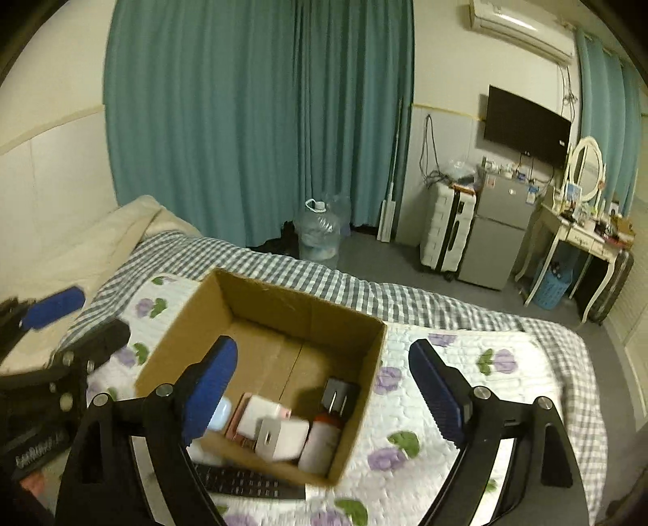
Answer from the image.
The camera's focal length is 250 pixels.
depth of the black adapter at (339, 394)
About 244 mm from the camera.
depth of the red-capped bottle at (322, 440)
About 237 mm from the camera.
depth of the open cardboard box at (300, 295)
About 281 mm from the camera.
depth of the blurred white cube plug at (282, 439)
About 217 mm from the camera.
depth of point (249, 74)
About 1149 mm from the camera.
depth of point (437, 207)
About 1405 mm from the camera.
